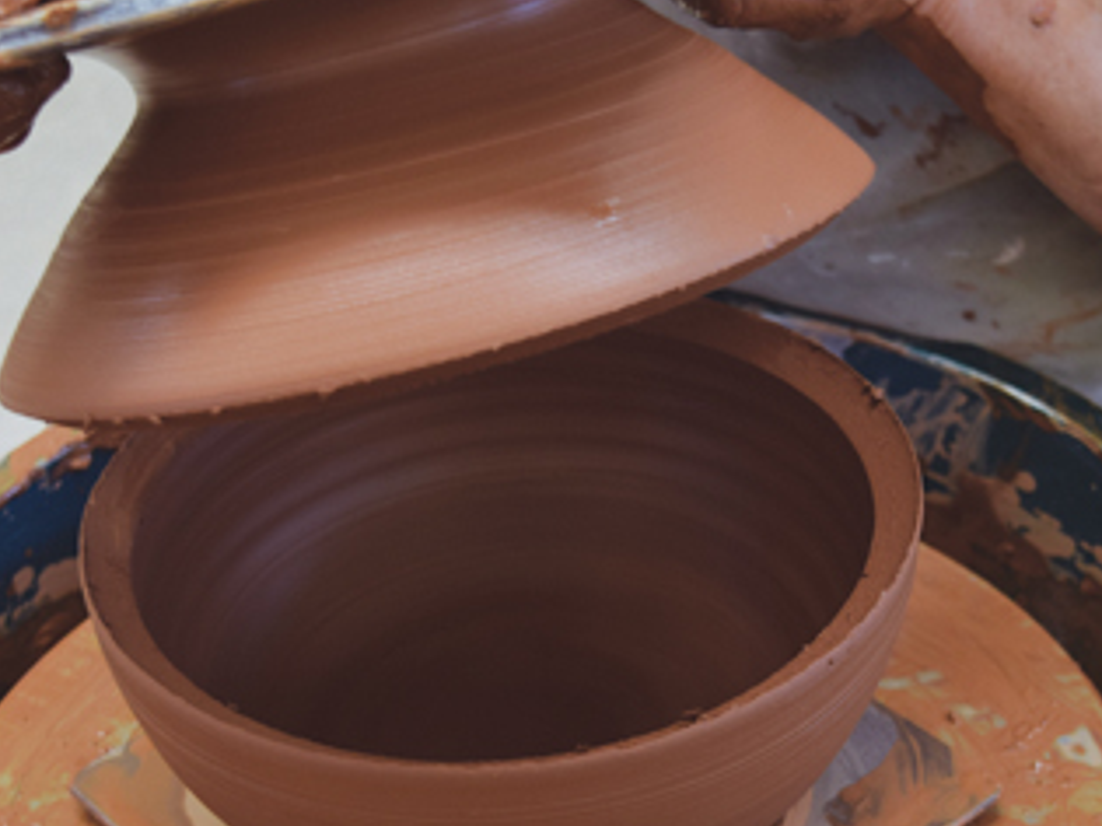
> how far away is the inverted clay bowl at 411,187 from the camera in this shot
418 millimeters or so.
